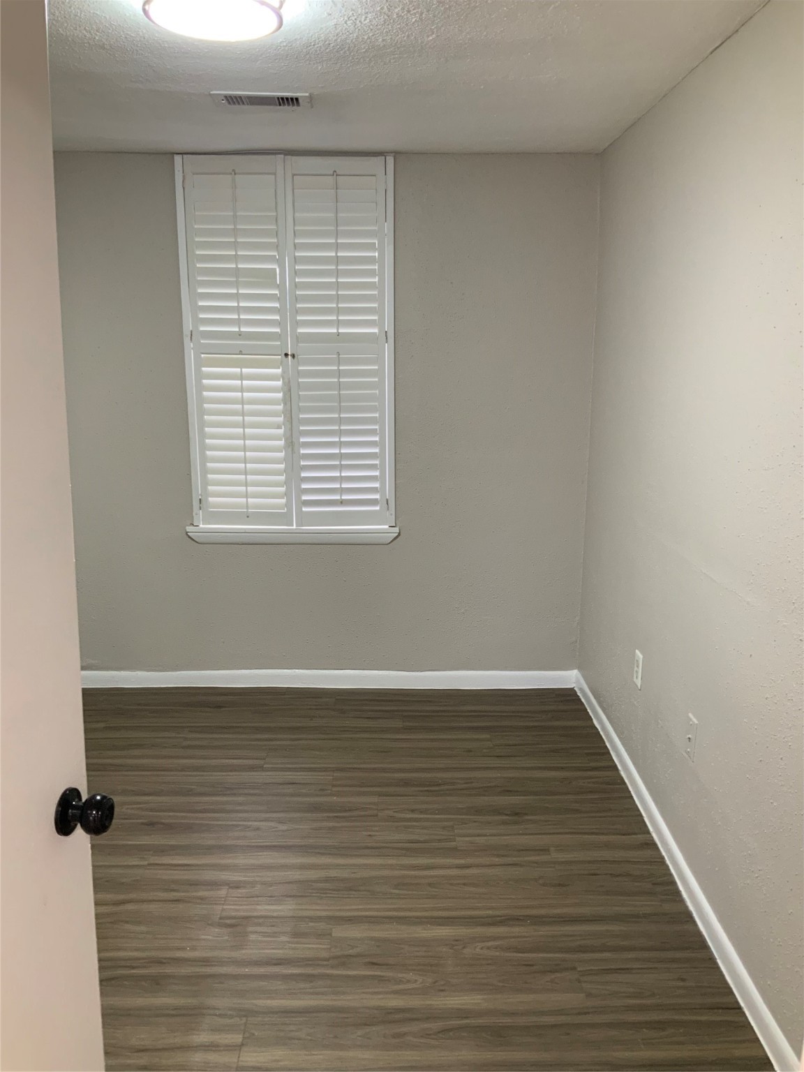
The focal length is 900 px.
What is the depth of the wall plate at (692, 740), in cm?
256.1
